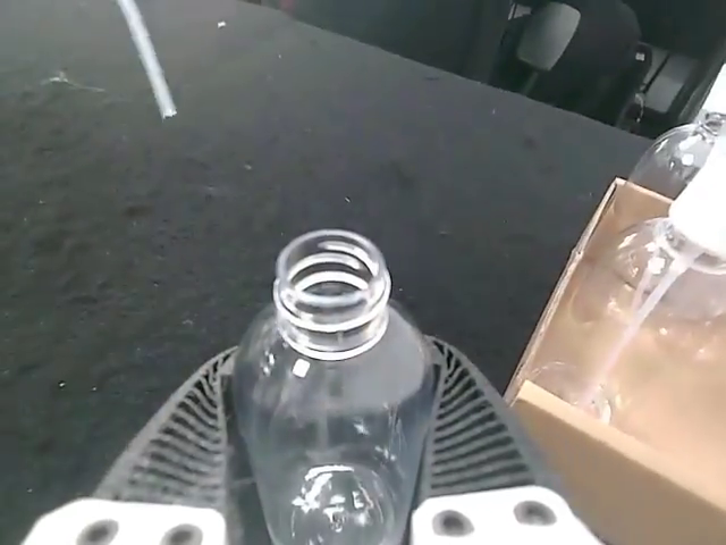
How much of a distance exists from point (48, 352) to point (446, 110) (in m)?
0.301

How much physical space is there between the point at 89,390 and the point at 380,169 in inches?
8.21

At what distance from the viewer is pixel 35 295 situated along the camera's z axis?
0.251m

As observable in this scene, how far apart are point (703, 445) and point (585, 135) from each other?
231 mm

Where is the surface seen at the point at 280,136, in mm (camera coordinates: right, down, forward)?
(-51, -88, 349)

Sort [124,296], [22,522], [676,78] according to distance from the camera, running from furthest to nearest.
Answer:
[676,78] → [124,296] → [22,522]

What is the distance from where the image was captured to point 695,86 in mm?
1392

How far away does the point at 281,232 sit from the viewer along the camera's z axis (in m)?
0.288

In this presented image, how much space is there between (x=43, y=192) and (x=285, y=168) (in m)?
0.141

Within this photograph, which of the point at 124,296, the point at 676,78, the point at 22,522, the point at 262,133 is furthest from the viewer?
the point at 676,78

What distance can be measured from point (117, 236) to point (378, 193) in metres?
0.151

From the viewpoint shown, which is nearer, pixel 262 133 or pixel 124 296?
pixel 124 296

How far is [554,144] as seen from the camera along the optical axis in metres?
0.367

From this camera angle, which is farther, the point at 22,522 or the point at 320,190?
the point at 320,190

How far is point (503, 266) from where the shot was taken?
0.286 metres

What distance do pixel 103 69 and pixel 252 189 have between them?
189mm

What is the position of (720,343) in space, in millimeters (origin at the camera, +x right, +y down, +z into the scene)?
(182, 38, 257)

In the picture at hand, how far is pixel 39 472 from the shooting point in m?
0.192

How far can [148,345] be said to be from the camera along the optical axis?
232mm

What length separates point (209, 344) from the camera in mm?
236

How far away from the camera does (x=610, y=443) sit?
15.9 centimetres

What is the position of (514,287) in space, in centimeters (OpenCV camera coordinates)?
(8.5, 1.1, 27.7)

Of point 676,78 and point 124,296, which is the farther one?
point 676,78
